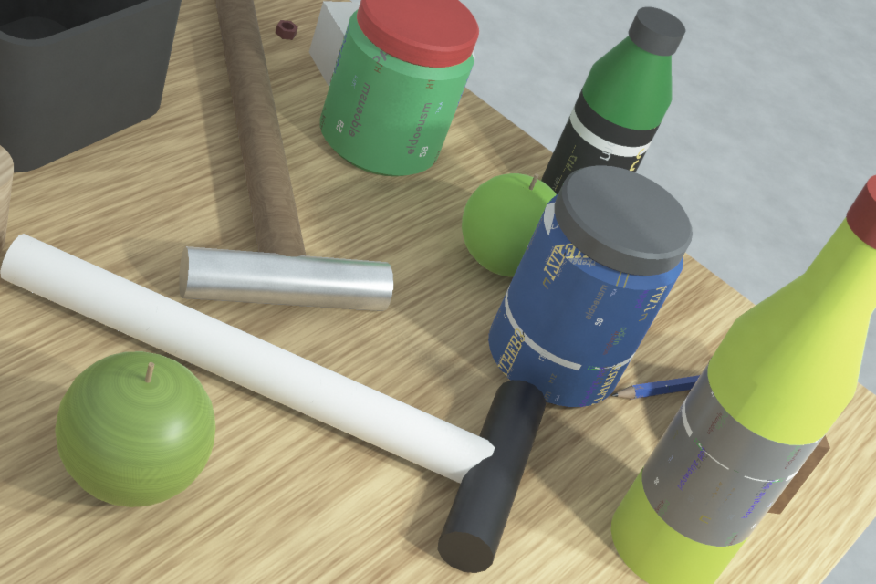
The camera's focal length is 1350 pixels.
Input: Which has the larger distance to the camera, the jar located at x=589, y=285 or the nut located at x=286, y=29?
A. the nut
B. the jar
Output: A.
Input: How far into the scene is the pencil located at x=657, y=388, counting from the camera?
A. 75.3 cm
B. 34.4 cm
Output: A.
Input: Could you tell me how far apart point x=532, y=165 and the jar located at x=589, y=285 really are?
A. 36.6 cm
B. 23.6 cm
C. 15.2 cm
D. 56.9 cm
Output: B.
